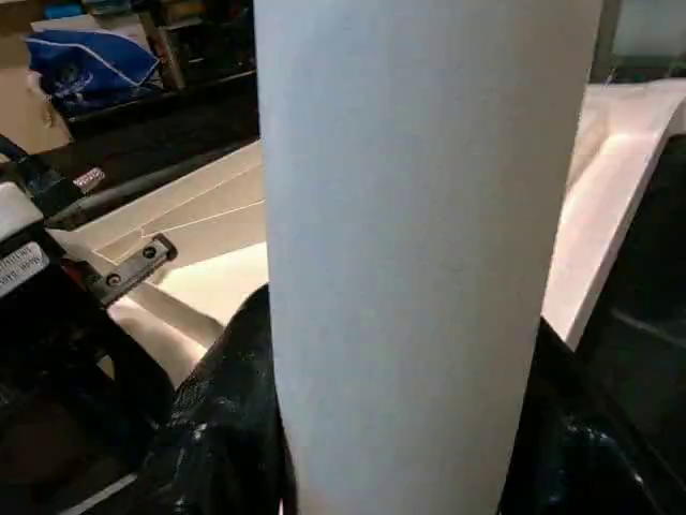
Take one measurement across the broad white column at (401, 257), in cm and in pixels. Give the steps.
Actual size ≈ 4.2 cm
Edge pixels: (268, 257), (550, 257)
Size in pixels = 550 - 268 = 282 px
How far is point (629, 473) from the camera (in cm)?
5.8
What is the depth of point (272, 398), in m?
0.070
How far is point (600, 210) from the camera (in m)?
0.266
